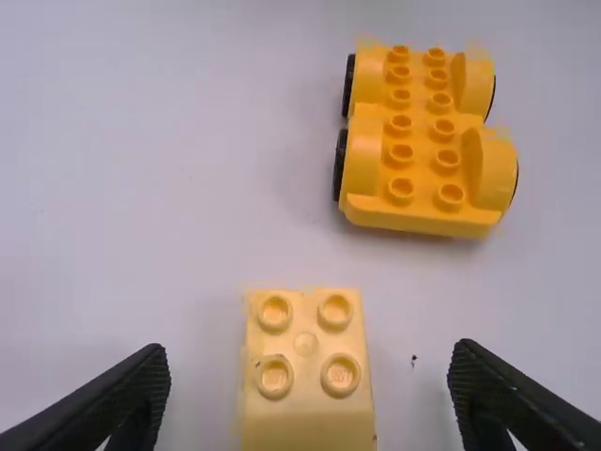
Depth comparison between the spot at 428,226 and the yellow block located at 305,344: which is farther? The spot at 428,226.
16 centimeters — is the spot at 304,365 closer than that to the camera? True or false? True.
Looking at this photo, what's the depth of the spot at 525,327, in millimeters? 119 millimeters.
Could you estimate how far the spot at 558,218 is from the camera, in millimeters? 144 millimeters.
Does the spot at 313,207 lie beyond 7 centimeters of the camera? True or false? True.
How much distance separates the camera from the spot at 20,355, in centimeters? 11.0 centimeters.
